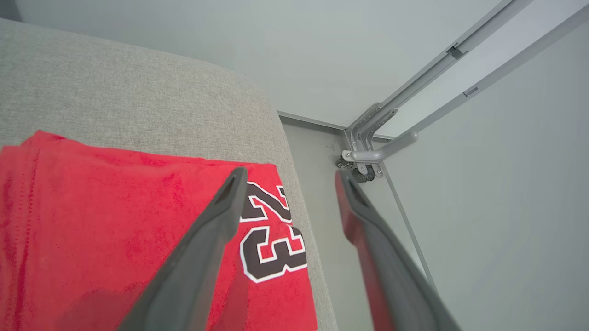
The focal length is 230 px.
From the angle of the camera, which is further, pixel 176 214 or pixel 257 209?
pixel 257 209

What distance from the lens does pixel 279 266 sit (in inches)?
7.37

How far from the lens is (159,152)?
0.198 metres

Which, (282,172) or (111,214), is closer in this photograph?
(111,214)

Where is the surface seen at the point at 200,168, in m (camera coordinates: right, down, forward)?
(-0.078, 0.004, 0.191)

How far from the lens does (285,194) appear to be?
242 millimetres

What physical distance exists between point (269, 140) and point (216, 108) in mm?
72

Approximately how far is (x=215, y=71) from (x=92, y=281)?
10.18 inches

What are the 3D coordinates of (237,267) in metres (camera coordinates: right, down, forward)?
(-0.042, 0.079, 0.168)

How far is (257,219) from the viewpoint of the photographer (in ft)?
0.639

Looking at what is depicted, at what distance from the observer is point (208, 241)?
0.070 metres

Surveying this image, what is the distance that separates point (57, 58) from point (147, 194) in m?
0.174

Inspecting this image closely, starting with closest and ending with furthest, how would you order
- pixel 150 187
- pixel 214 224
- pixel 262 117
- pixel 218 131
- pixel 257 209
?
1. pixel 214 224
2. pixel 150 187
3. pixel 257 209
4. pixel 218 131
5. pixel 262 117

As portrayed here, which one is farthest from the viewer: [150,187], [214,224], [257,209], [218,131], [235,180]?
[218,131]

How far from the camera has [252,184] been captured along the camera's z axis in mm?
212

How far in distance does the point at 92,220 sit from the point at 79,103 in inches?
4.70

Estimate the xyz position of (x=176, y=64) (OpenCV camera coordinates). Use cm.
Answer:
(-14.0, -11.9, 26.9)

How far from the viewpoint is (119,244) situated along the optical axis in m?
0.133

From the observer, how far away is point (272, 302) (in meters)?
0.173

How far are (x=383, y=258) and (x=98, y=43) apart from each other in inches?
12.77

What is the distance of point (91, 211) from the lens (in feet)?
0.433

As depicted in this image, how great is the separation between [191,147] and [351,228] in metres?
0.182

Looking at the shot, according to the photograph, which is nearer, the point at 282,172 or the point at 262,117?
the point at 282,172
